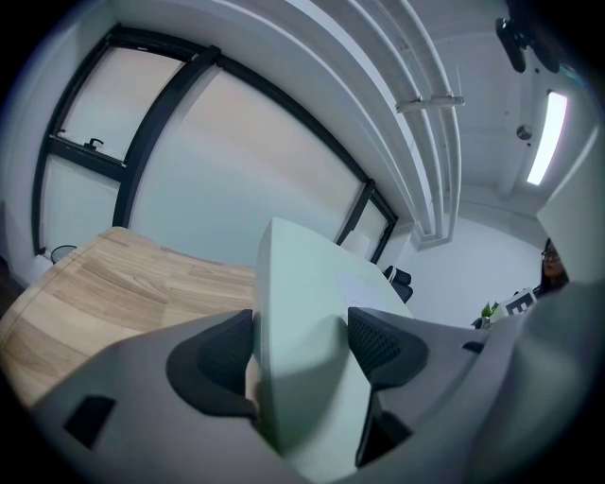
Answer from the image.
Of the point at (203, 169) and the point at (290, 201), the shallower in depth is the point at (203, 169).
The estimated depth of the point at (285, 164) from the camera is 913 mm.
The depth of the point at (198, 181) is 683 mm.
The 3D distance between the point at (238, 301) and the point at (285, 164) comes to 892 mm.
